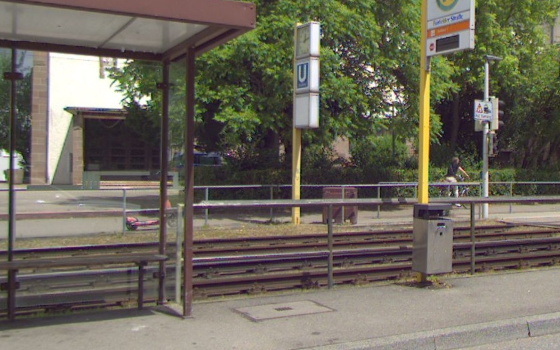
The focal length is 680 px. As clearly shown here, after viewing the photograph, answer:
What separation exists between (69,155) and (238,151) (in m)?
23.5

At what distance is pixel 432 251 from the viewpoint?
7.06 metres

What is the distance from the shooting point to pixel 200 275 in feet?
30.5

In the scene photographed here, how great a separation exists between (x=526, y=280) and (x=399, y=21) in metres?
13.0

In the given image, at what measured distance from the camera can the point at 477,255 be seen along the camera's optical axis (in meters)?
10.1

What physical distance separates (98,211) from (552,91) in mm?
18114

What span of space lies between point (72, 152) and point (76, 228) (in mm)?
27352

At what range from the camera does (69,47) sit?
6.14m

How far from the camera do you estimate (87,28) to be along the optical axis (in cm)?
556

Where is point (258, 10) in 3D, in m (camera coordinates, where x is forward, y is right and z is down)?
(17.80, -0.53, -4.14)

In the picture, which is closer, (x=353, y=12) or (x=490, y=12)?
(x=353, y=12)

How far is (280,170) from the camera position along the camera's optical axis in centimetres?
1996

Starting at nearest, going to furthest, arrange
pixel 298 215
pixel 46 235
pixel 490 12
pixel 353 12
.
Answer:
pixel 46 235 → pixel 298 215 → pixel 353 12 → pixel 490 12

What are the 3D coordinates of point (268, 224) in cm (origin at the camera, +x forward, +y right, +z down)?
(1502, -23, 104)

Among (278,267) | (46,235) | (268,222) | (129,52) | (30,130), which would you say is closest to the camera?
(129,52)

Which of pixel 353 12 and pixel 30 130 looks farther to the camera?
pixel 30 130

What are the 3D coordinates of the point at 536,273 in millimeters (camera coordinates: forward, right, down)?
(7524, 2924, 1079)

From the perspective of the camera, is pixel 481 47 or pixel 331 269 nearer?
pixel 331 269

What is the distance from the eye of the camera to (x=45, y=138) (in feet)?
149

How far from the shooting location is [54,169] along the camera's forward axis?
150 ft

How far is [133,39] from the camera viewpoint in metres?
6.10

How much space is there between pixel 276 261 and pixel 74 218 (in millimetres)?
7067

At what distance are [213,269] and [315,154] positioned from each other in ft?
40.7
